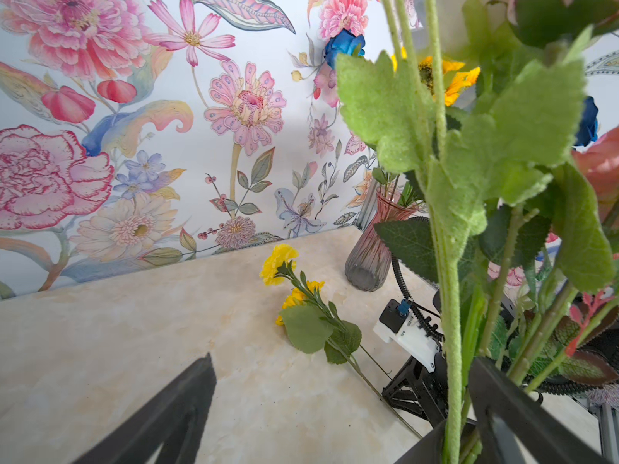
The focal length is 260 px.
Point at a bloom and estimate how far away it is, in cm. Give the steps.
Position in the image: (37, 179)
Endpoints: (44, 134), (44, 228)
Span in the image = 228 - 134 = 94 px
Real span: about 12.2 cm
Depth = focal length * real span / span in the image = 260 * 12.2 / 94 = 33.7 cm
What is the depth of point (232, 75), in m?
0.425
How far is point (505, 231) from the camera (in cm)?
14.3
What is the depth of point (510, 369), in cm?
17.1
